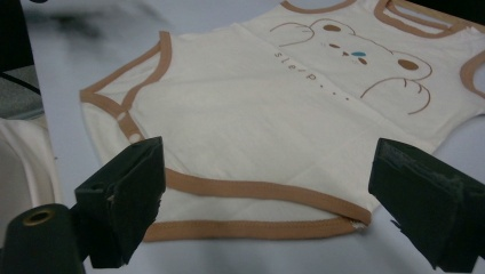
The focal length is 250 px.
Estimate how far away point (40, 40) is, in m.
0.315
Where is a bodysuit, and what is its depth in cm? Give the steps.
Location: (275, 103)
Edges: (85, 123), (472, 117)
Span in the image = √((472 - 85)² + (123 - 117)²) = 387 px
Real span ≈ 33.6 cm
Distance from the camera = focal length × real span / span in the image = 250 × 33.6 / 387 = 21.7 cm
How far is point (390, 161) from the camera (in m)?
0.082
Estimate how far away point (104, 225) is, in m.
0.062
